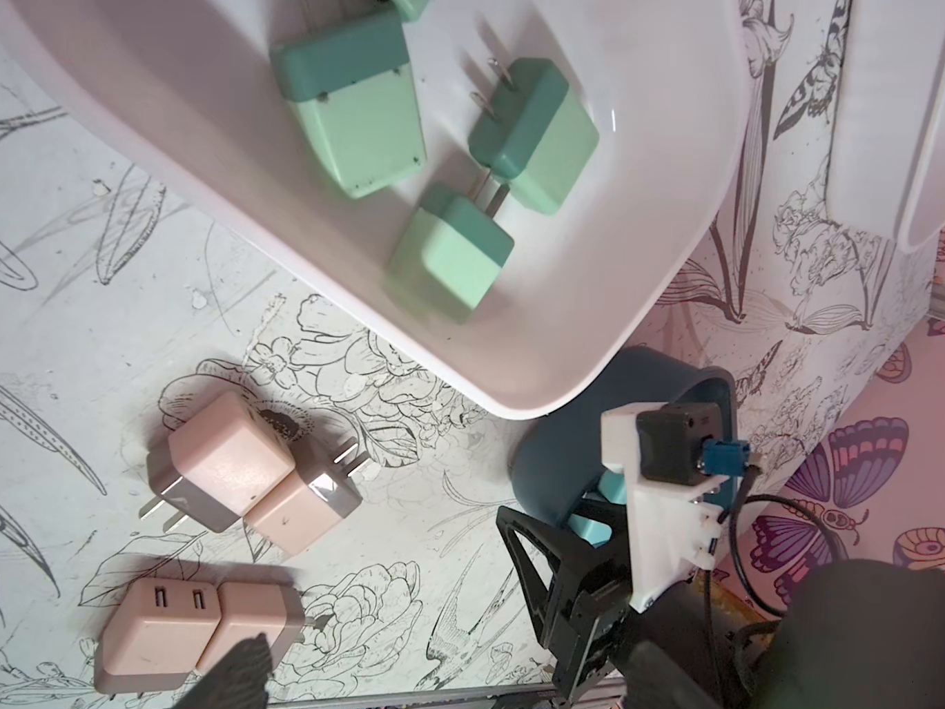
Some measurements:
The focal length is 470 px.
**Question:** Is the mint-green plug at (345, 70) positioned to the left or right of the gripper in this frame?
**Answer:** Left.

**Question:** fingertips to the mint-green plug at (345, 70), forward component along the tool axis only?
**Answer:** Approx. 11.4 cm.

